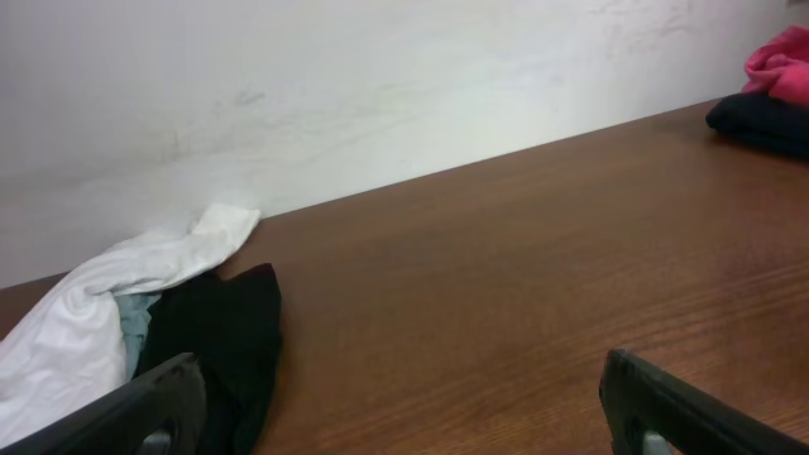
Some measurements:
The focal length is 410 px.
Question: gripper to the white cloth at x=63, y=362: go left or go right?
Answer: Left.

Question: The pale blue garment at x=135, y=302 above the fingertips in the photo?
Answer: Yes.

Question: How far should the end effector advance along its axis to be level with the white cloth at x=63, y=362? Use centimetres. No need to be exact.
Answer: 18 centimetres.

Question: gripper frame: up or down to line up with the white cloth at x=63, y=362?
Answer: Down.

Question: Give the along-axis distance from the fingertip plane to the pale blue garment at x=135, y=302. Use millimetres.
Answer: 245 millimetres.

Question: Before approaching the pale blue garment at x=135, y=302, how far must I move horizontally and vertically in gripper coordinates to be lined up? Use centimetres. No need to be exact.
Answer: Left: 26 centimetres, down: 16 centimetres.

